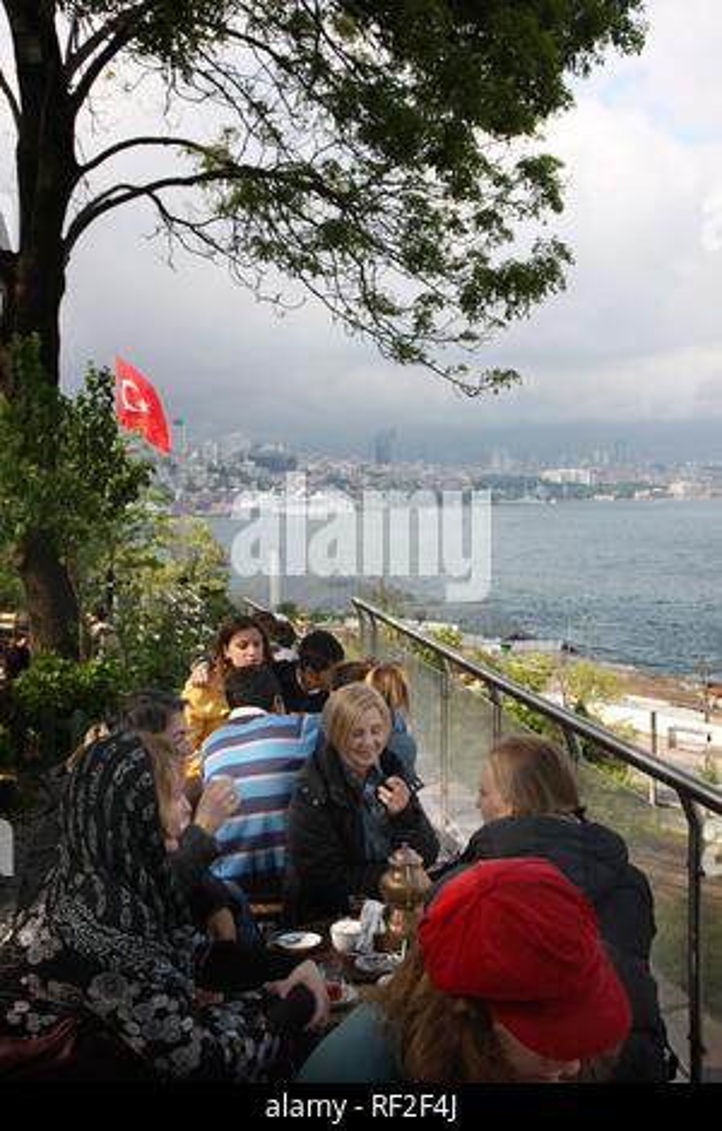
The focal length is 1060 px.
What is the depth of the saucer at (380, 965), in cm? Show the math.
Endpoints: (354, 961), (401, 961)
Real size ≈ 13.6 cm
Size in pixels = 401 - 354 = 47 px
Depth = focal length × real size / size in pixels = 1060 × 13.6 / 47 = 306.7 cm
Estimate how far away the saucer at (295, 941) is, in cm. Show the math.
Endpoints: (273, 942), (322, 942)
Real size ≈ 15.3 cm
Size in pixels = 322 - 273 = 49 px
Depth = focal length × real size / size in pixels = 1060 × 15.3 / 49 = 331.0 cm
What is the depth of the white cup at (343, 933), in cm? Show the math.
Endpoints: (345, 917), (345, 955)
Real size ≈ 11.3 cm
Size in pixels = 955 - 917 = 38 px
Depth = focal length × real size / size in pixels = 1060 × 11.3 / 38 = 315.2 cm
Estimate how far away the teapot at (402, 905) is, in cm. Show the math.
Endpoints: (416, 852), (387, 944)
Real size ≈ 28.6 cm
Size in pixels = √((416 - 387)² + (944 - 852)²) = 96 px
Depth = focal length × real size / size in pixels = 1060 × 28.6 / 96 = 315.8 cm
